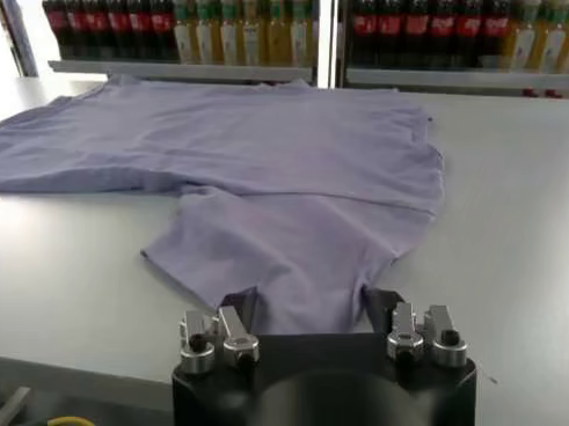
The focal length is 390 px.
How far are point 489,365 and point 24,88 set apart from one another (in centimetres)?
83.0

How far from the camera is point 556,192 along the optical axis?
36.4cm

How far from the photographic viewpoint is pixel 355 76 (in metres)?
1.136

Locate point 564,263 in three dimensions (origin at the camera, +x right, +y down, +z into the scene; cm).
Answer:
(21.2, 3.8, 27.8)

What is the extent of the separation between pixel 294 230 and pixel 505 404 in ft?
0.608

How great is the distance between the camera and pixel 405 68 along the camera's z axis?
1114 mm

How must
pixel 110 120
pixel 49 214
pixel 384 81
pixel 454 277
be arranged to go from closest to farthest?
pixel 454 277
pixel 49 214
pixel 110 120
pixel 384 81

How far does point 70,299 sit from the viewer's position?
261mm

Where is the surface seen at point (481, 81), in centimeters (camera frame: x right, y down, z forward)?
(56.5, -37.7, 107.4)

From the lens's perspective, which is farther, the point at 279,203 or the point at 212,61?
the point at 212,61

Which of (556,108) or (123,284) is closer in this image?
(123,284)

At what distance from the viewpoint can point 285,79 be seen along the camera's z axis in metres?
1.184

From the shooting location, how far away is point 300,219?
0.329 m

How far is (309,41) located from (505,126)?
0.769 m

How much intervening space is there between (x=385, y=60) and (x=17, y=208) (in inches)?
41.10

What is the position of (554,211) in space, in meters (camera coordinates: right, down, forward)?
(0.246, -0.002, 0.337)

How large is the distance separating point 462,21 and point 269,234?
1.030 m

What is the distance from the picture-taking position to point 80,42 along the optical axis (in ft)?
4.245

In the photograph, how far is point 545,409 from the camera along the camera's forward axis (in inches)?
7.35

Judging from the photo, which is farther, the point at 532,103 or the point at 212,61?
the point at 212,61

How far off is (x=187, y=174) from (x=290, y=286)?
18.1 centimetres

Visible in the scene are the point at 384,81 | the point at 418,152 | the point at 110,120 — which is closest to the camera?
the point at 418,152

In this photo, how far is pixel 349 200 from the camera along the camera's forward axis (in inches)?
14.12
